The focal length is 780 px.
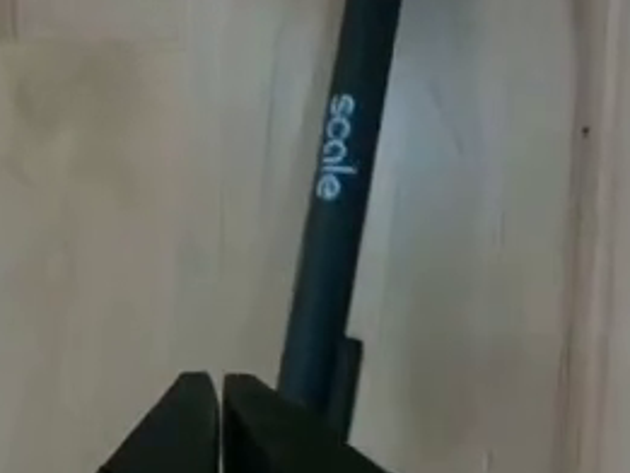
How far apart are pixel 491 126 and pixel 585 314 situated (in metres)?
0.040

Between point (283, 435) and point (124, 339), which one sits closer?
point (283, 435)

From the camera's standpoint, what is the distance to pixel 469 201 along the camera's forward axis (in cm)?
15.8

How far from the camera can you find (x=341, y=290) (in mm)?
144

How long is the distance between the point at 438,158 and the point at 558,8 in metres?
0.035

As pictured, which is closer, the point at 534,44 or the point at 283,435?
the point at 283,435

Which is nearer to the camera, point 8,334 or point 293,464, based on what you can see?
point 293,464

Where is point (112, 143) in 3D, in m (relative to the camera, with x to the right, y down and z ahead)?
(-0.039, -0.018, 0.148)

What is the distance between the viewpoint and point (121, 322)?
0.489 feet

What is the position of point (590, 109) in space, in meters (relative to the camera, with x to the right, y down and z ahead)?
(0.050, -0.023, 0.161)

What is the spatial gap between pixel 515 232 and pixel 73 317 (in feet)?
0.283

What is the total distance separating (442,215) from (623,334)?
41mm

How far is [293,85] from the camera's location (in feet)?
0.501

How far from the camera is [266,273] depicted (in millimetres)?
153

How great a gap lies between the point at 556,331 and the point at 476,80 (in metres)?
0.050

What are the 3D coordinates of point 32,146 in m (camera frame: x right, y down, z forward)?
(-0.055, -0.018, 0.146)

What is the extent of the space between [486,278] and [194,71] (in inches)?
2.70

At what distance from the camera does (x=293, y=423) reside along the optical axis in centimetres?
8.7

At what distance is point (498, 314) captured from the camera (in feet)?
0.525

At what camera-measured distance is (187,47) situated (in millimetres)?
149

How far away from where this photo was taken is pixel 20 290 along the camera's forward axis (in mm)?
146
